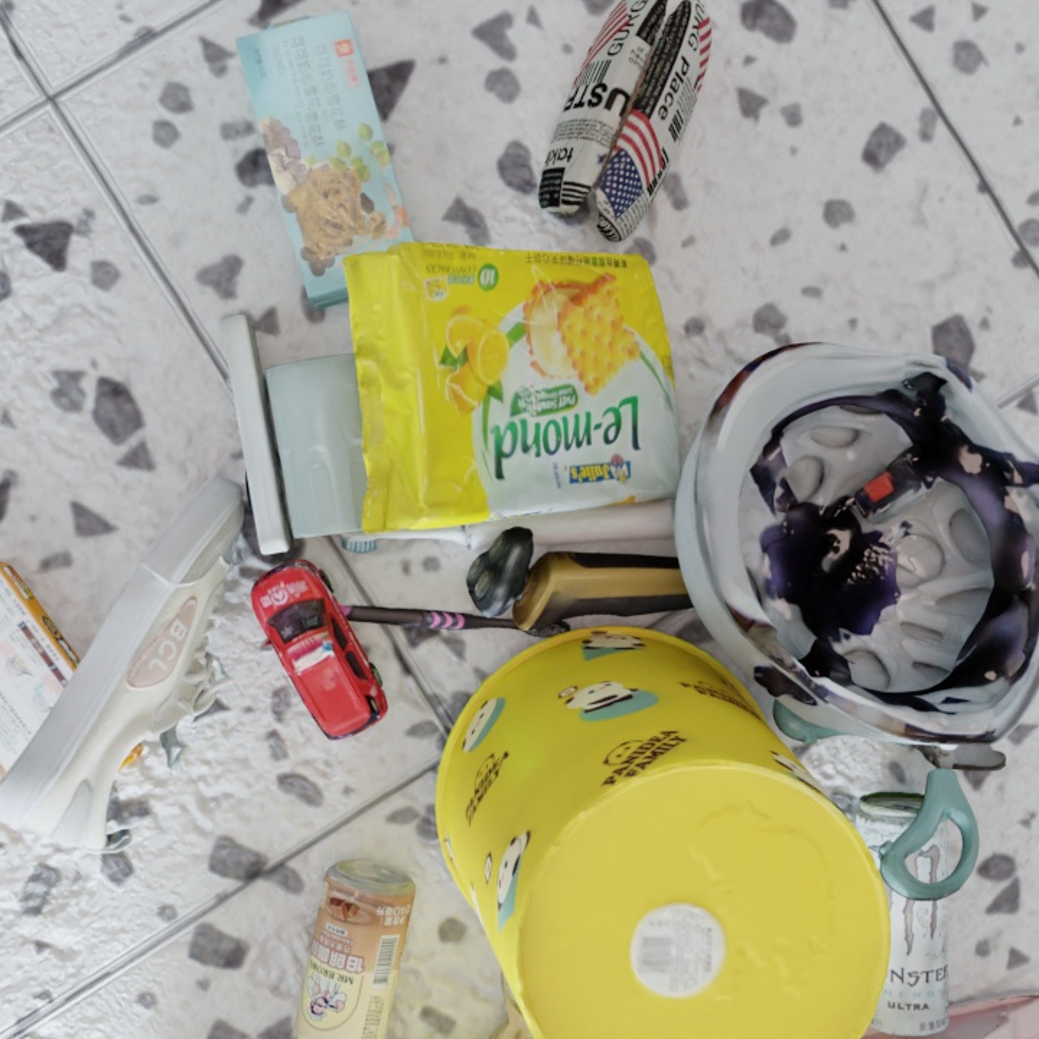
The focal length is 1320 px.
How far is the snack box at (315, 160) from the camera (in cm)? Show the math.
Edges: (267, 28), (345, 300)
Physical size parallel to the image plane ≈ 18.0 cm
Apparent size = √((345 - 267)² + (300 - 28)²) = 283 px
Depth = focal length × physical size / apparent size = 1320 × 18.0 / 283 = 84.0 cm
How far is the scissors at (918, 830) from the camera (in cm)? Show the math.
Edges: (779, 701), (917, 899)
Physical size parallel to the image plane ≈ 15.2 cm
Apparent size = √((917 - 779)² + (899 - 701)²) = 241 px
Depth = focal length × physical size / apparent size = 1320 × 15.2 / 241 = 83.3 cm
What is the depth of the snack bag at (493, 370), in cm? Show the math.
Edges: (356, 383), (674, 383)
Physical size parallel to the image plane ≈ 19.1 cm
Apparent size = 674 - 356 = 318 px
Depth = focal length × physical size / apparent size = 1320 × 19.1 / 318 = 79.3 cm
